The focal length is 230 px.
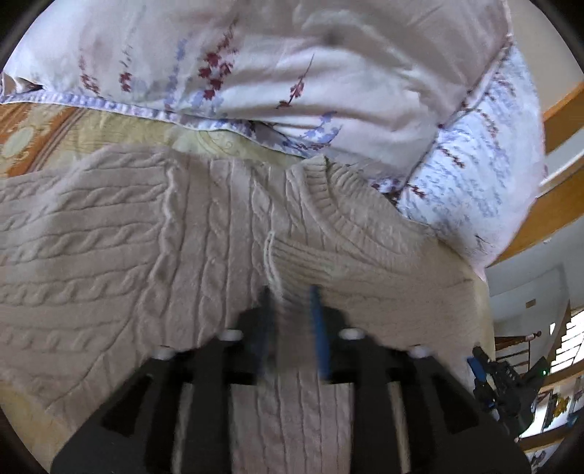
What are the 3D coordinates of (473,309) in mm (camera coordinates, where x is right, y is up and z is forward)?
(360, -139, 318)

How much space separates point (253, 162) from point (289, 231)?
2.23 inches

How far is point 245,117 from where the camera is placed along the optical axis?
14.6 cm

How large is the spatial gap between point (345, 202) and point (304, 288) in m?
0.097

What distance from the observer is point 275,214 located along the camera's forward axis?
0.150 m

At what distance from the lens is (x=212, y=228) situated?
0.405 ft

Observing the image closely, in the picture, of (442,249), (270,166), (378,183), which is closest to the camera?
(270,166)

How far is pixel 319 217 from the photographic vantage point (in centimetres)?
17.2

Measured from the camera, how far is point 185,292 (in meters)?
0.102

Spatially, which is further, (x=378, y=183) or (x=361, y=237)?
(x=378, y=183)

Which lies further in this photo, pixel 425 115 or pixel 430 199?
pixel 430 199

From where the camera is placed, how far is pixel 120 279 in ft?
0.280

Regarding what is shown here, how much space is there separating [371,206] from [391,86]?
122 mm

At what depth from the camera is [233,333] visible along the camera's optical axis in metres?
0.082

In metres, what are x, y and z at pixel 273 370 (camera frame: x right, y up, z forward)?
(-0.010, -0.074, 0.110)

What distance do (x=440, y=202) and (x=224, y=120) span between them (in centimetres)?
24.9

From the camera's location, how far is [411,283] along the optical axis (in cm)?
21.2

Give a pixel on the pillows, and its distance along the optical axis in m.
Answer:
(256, 66), 0.110 m

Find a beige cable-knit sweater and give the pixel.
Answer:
[110, 248]
